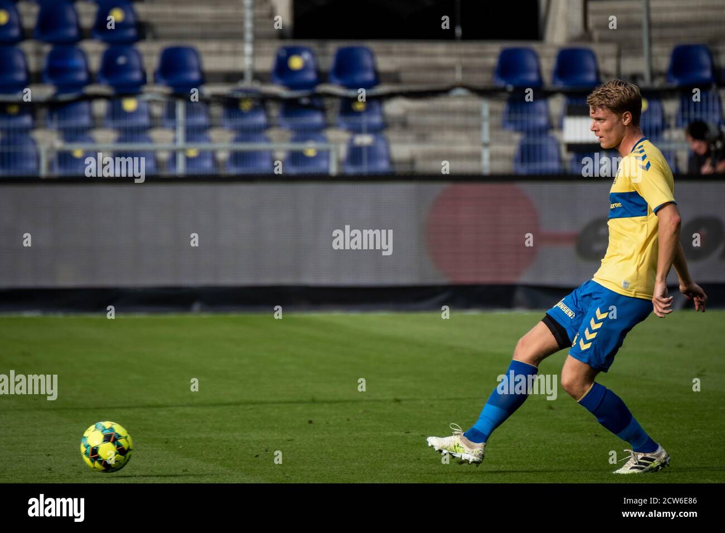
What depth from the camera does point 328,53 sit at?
24.6 m

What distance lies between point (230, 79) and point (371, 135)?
6713 millimetres

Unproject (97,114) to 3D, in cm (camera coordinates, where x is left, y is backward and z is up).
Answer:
(425, -1841, 245)

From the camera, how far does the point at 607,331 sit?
6617mm

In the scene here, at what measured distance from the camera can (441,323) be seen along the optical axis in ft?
53.4

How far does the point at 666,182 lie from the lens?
6484mm

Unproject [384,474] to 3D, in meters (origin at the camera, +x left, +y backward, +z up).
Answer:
(-0.14, -7.04, -1.28)

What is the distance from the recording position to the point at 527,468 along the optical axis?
7.26 metres

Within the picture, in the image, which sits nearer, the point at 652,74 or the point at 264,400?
the point at 264,400

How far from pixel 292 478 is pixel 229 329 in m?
8.98

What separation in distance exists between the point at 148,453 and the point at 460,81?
17049 millimetres

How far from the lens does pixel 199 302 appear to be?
58.1 ft

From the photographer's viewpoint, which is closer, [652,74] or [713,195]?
[713,195]

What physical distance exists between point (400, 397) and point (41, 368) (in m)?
4.15

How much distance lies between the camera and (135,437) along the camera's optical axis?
8.48 m

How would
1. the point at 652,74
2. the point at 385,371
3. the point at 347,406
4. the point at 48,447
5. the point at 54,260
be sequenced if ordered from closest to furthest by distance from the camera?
1. the point at 48,447
2. the point at 347,406
3. the point at 385,371
4. the point at 54,260
5. the point at 652,74

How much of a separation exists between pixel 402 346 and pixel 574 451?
20.4 ft

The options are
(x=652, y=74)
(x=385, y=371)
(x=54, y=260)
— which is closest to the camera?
(x=385, y=371)

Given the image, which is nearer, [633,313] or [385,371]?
[633,313]

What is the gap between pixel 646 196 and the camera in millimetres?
6461

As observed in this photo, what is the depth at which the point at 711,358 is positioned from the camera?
1265 centimetres

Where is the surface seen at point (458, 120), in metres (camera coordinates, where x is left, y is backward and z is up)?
(-1.54, -18.36, 2.34)

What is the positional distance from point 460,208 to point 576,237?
6.02 feet
